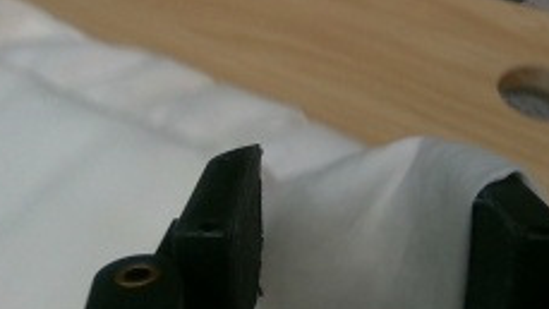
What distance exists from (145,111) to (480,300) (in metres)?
0.22

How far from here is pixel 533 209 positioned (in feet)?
0.26

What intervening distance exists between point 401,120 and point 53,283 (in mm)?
199

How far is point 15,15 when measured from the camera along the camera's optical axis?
0.32m

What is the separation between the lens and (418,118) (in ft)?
0.96

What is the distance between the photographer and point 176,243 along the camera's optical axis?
0.245 ft

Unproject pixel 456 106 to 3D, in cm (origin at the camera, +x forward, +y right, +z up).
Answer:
(29.9, 10.6, 2.8)

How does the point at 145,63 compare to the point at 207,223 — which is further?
the point at 145,63

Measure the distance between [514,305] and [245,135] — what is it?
0.618 feet

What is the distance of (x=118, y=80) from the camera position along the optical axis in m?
0.29

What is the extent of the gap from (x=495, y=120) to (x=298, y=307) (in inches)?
8.22

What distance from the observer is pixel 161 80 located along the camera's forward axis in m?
0.29

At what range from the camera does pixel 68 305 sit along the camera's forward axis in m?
0.16

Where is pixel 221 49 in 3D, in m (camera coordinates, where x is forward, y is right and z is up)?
(0.347, -0.034, 0.069)

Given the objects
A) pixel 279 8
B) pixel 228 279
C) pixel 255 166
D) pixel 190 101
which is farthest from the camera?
pixel 279 8

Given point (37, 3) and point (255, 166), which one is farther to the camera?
point (37, 3)

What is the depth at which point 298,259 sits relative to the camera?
0.443 ft

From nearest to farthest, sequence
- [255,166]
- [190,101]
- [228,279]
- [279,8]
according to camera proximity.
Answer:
[228,279] → [255,166] → [190,101] → [279,8]

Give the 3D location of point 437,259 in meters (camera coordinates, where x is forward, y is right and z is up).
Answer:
(0.106, 0.034, -0.022)

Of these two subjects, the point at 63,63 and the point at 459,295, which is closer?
the point at 459,295

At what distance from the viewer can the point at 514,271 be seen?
0.07m

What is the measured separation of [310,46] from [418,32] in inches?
2.92

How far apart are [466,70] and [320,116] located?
100mm
